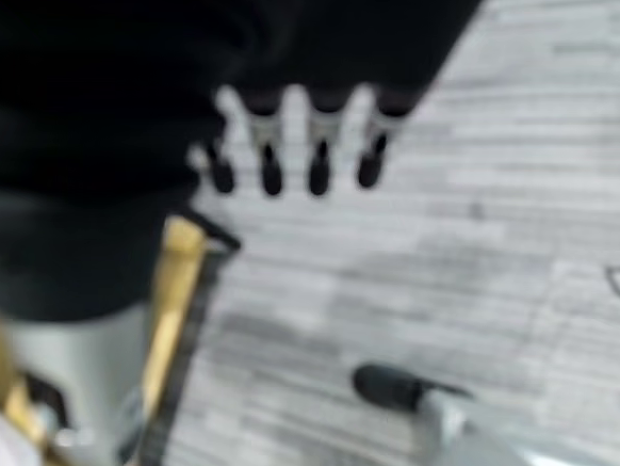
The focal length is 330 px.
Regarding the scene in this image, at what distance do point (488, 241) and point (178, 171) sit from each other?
23.65 inches

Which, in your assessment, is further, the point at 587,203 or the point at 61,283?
the point at 587,203

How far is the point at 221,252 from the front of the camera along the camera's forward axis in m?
0.745

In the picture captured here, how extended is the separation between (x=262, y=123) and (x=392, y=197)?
21.62 inches

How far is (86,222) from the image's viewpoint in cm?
6.7

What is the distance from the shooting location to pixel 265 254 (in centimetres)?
70.3

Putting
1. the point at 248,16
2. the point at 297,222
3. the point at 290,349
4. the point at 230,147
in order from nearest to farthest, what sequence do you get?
the point at 248,16 → the point at 290,349 → the point at 297,222 → the point at 230,147

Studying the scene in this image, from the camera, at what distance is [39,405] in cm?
10.4

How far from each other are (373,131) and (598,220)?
1.920 ft

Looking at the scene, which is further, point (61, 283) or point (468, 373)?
point (468, 373)

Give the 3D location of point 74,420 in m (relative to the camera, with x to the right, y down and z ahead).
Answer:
(-0.080, 0.063, 0.109)

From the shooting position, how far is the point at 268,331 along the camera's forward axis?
2.094 feet

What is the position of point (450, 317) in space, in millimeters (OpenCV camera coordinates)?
(230, 139, 551)

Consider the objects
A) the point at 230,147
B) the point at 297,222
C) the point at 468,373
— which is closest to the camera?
the point at 468,373

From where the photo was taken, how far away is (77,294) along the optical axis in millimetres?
80

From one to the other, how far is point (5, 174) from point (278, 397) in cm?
61.2

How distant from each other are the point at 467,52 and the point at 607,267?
48.8 centimetres

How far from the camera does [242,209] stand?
0.770 meters

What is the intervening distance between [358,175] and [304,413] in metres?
0.525

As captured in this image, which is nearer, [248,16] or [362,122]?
[248,16]

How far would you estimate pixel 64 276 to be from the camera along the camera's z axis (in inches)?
2.95

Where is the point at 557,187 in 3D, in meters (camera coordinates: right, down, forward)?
(0.411, -0.075, 0.574)

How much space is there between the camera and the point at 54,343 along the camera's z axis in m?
0.087
